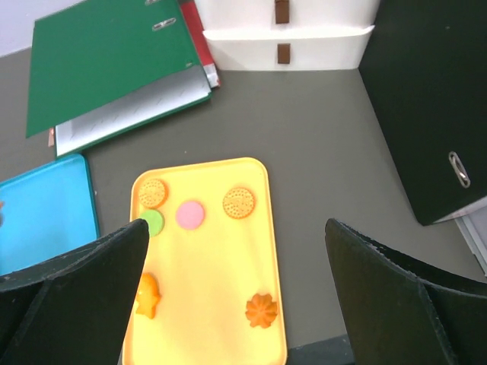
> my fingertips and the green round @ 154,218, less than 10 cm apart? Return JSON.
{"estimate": false}
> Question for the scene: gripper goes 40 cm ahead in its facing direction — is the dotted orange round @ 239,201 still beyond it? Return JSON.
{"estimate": false}
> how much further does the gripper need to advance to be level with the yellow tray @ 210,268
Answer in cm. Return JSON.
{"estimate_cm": 10.5}
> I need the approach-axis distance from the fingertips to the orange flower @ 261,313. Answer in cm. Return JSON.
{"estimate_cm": 4.1}
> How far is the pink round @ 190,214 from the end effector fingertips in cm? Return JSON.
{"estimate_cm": 32.1}
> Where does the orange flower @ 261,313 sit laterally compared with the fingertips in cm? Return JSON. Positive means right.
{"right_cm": 2.8}
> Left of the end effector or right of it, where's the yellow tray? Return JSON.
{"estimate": "left"}
